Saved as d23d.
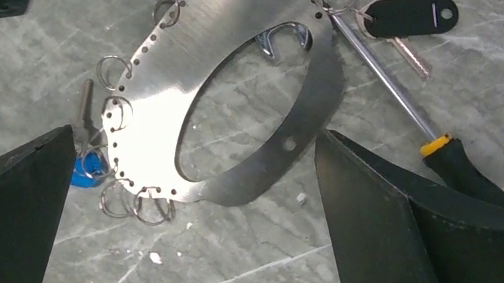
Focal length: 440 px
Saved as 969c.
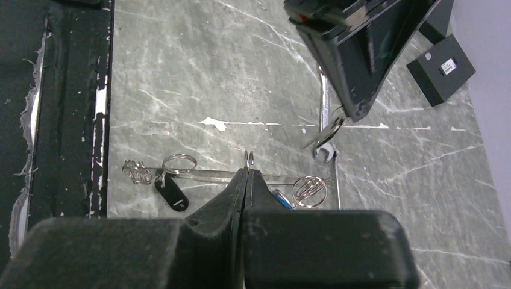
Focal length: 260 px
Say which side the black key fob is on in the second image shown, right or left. left
